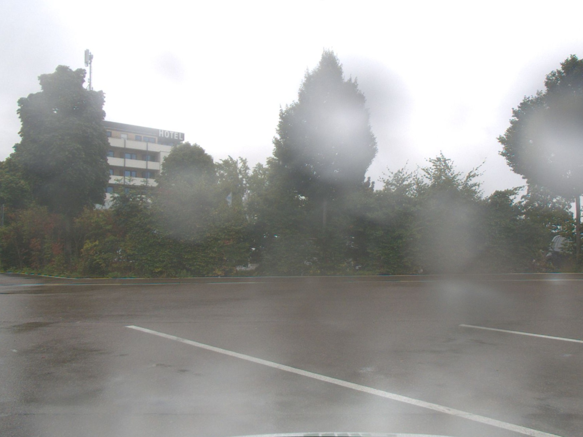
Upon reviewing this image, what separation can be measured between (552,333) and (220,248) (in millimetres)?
11161

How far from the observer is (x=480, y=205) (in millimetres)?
17300

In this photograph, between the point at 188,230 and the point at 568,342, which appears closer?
the point at 568,342

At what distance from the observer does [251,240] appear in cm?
1798

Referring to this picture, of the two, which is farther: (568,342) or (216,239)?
(216,239)

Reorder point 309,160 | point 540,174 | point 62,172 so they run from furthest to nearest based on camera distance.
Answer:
point 62,172, point 540,174, point 309,160

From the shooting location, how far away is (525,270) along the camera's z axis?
1742cm

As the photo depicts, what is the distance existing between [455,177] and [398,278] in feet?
12.0

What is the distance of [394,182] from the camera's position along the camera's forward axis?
18.0 m

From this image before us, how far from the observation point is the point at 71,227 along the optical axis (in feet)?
71.4

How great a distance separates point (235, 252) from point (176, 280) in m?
1.91

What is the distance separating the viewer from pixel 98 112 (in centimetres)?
2172

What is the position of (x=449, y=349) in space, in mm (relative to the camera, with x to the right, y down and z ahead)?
(4681, 3701, 17232)

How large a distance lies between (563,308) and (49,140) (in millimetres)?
16924

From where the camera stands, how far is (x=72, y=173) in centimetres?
2259

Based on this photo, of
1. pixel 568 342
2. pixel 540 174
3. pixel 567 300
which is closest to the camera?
pixel 568 342

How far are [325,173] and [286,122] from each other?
77.9 inches

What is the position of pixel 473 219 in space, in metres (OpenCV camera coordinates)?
(5.35, 0.04, 17.10)

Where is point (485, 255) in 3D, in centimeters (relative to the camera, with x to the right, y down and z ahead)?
(573, 104, 1718)

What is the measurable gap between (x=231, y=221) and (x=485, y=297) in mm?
8818

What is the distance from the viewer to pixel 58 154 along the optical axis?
2021cm

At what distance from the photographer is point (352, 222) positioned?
58.4ft

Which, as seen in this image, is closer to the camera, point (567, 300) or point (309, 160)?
point (567, 300)
